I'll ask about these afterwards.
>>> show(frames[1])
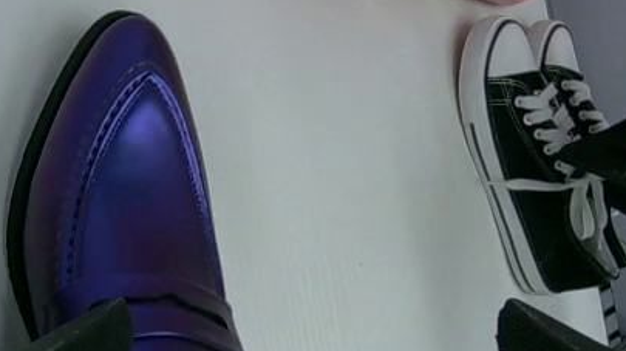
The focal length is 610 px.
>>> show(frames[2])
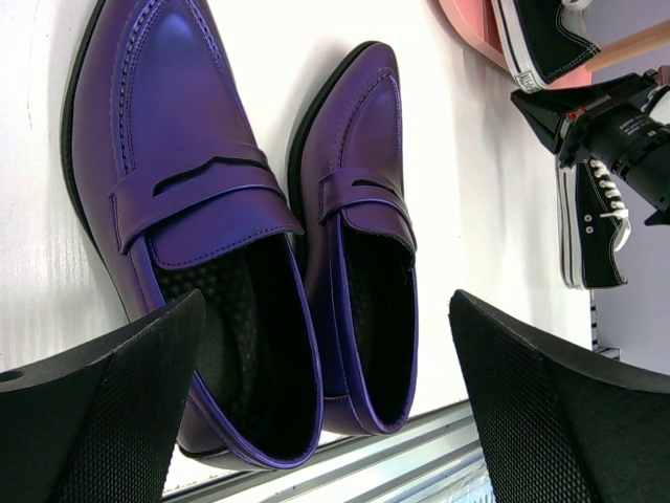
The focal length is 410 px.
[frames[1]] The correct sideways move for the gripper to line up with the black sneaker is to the right.
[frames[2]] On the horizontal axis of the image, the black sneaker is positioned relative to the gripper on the right.
